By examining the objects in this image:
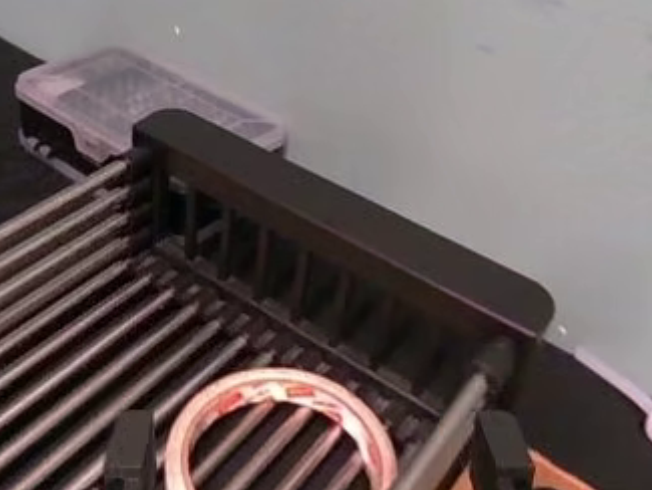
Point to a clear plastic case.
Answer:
(145, 93)

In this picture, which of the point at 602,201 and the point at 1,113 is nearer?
the point at 602,201

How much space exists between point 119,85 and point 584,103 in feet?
0.933

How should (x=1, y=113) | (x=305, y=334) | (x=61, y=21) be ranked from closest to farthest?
(x=305, y=334) < (x=1, y=113) < (x=61, y=21)

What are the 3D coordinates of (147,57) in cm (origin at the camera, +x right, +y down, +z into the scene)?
(-12.4, -13.1, 53.8)

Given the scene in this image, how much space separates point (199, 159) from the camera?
1.217 feet

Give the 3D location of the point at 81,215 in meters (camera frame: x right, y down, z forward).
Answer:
(-0.116, -0.014, 0.369)

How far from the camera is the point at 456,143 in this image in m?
0.413

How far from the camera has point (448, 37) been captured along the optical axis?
1.270 feet

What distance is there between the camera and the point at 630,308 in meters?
0.393

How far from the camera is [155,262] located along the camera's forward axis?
0.421 m

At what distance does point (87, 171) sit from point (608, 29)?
30.2 cm

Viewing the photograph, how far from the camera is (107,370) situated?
0.359 meters

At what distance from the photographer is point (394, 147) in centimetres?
44.0

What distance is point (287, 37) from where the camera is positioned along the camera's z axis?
452 millimetres

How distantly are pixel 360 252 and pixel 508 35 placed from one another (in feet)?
0.417

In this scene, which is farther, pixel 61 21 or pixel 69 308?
pixel 61 21

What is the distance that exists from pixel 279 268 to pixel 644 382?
0.193 meters
